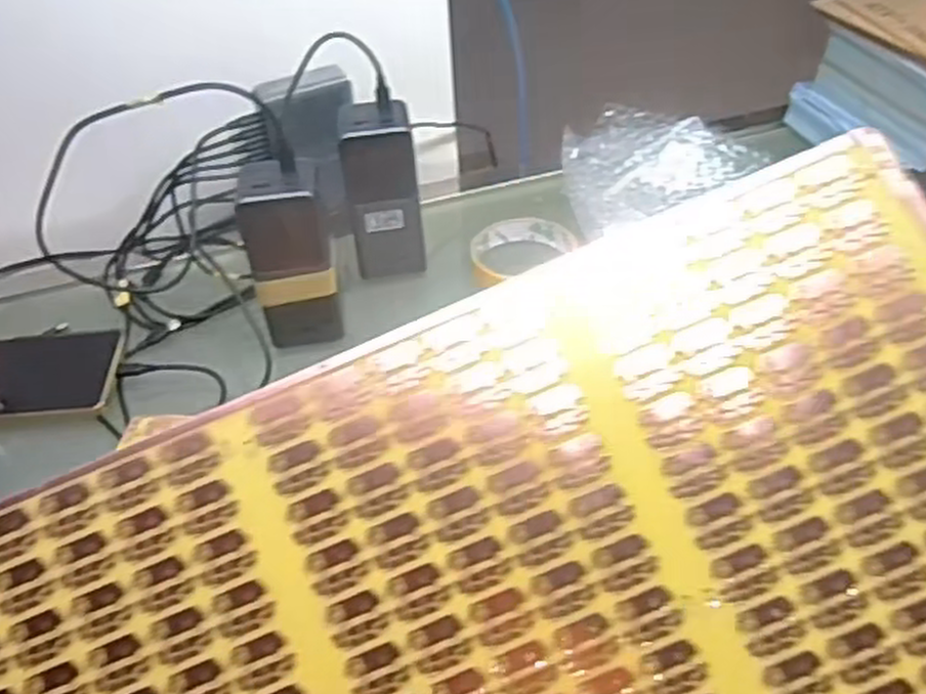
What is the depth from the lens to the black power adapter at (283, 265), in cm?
56.5
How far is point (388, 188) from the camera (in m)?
0.60
